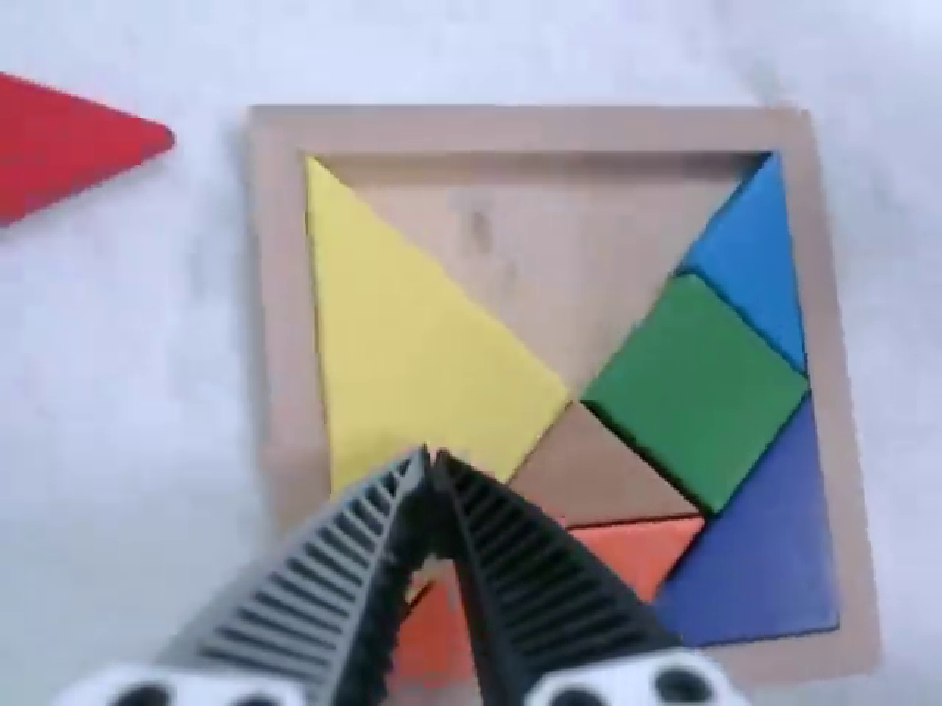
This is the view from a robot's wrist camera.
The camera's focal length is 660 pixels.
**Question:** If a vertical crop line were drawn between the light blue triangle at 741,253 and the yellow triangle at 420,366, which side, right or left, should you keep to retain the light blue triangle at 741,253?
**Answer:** right

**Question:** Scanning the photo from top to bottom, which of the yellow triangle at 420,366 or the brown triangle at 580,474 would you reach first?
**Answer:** the yellow triangle

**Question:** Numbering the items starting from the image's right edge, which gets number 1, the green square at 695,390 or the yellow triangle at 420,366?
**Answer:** the green square

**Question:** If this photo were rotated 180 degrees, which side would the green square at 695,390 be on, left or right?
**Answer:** left

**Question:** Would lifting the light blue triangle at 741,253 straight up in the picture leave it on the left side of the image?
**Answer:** no

